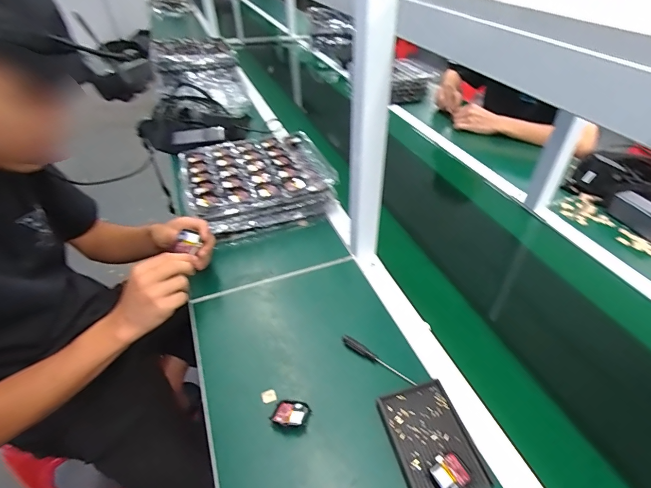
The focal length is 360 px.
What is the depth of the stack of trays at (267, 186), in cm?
80.7
